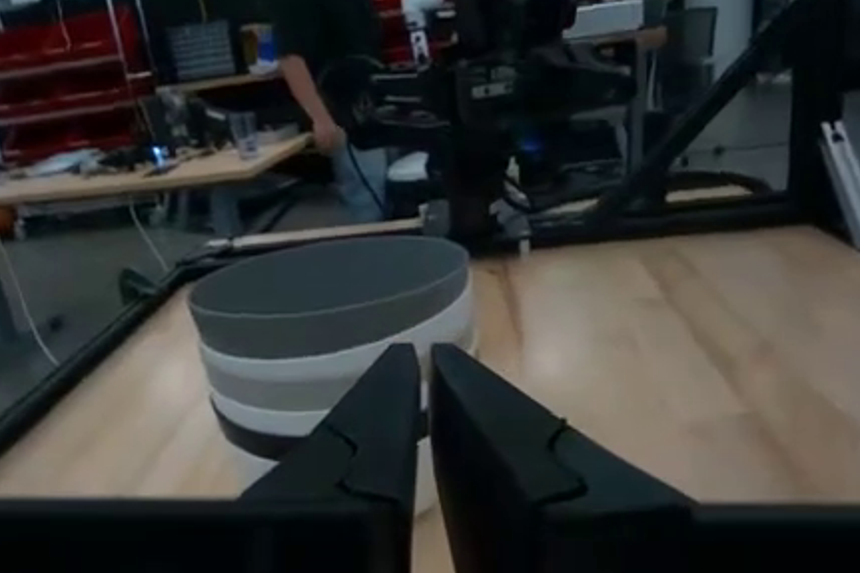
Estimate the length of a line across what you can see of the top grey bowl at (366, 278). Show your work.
Real span: about 13.9 cm
Edge pixels: (195, 324), (467, 269)
Span in the image = sqrt((467 - 195)^2 + (324 - 269)^2) = 278 px
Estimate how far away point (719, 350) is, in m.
0.479
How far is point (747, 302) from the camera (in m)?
0.548
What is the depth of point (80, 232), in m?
5.016
